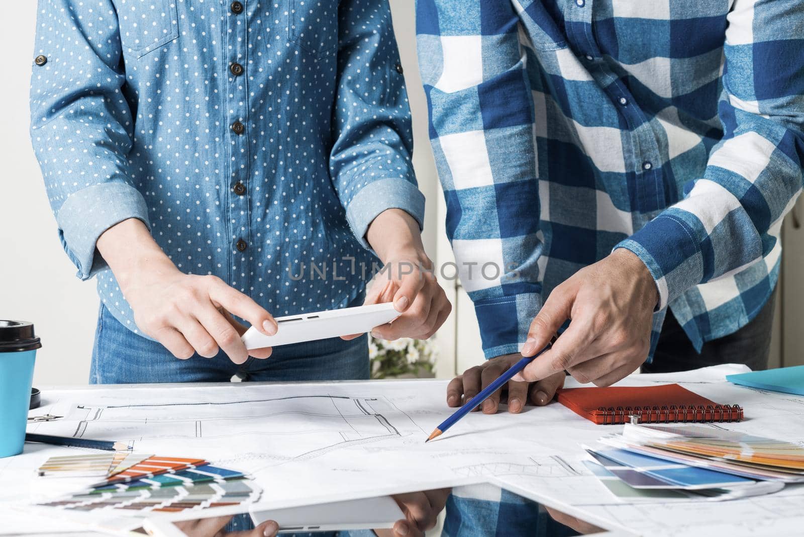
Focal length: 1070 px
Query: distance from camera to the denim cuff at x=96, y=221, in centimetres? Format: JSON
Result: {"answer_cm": 93.6}
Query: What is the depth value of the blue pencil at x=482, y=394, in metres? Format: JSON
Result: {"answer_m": 0.877}
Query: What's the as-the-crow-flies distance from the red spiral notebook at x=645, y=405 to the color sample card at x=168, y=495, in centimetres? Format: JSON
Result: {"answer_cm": 42.9}
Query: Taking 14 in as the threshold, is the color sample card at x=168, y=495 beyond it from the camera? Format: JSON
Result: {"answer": true}
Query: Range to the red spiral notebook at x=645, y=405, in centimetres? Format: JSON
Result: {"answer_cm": 93.5}
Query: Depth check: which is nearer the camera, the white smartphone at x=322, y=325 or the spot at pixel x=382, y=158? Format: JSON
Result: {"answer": "white smartphone at x=322, y=325"}
